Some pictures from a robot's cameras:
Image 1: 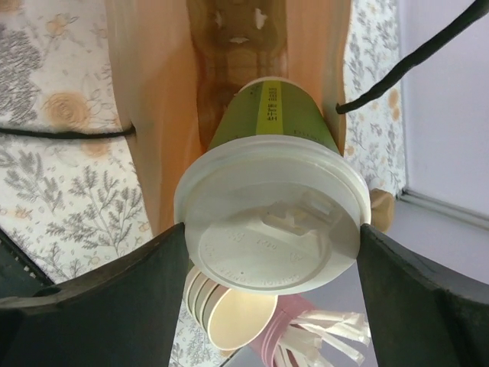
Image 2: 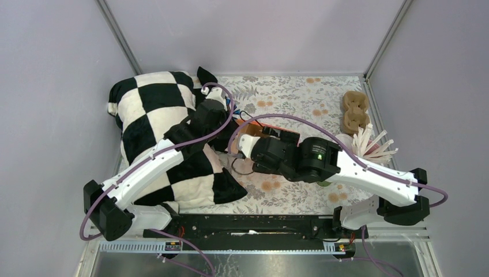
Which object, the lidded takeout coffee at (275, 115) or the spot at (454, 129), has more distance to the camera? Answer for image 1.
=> spot at (454, 129)
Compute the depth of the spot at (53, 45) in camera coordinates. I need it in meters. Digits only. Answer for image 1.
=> 0.327
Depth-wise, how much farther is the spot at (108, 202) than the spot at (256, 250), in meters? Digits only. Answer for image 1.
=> 0.264
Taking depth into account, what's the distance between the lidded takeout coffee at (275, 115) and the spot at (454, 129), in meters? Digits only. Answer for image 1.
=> 0.685
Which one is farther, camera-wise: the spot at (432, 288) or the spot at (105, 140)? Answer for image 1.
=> spot at (105, 140)
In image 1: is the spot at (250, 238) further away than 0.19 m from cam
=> Nope.
